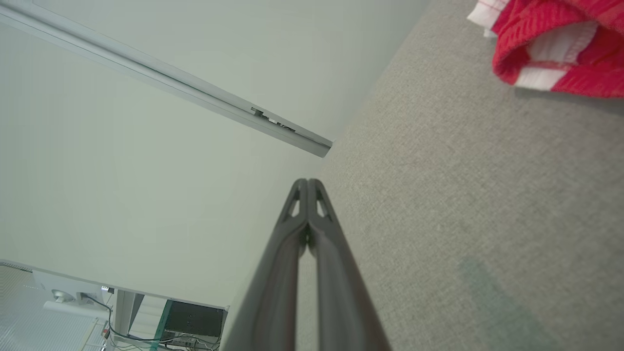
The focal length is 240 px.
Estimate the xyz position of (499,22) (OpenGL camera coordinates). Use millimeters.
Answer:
(119, 96, -146)

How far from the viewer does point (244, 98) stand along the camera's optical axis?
646 mm

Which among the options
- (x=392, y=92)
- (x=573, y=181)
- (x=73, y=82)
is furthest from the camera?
(x=73, y=82)

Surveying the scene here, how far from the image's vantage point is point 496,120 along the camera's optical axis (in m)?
0.16

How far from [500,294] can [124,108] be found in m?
0.83

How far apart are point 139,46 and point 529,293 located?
2.563 feet

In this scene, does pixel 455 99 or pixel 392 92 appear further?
pixel 392 92

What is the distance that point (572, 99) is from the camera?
0.12 meters

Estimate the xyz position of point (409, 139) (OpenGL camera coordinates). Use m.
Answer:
(0.094, 0.033, -0.228)

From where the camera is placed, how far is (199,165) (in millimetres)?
745

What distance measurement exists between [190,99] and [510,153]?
0.69m

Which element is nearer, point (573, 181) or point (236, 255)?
point (573, 181)

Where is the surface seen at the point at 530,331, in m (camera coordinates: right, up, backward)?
(0.103, -0.075, -0.107)

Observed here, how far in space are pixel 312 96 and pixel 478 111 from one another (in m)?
0.52

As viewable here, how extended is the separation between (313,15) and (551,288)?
2.028 feet

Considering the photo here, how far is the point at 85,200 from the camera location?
78.2cm

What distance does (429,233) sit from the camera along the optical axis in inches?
6.74

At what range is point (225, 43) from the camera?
0.57 metres

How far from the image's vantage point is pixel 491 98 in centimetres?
16.8

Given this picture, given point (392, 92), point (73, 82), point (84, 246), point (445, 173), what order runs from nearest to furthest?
point (445, 173)
point (392, 92)
point (73, 82)
point (84, 246)

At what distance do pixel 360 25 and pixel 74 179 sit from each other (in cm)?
96.5

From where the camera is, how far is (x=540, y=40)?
0.13 meters

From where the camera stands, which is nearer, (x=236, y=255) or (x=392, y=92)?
(x=392, y=92)
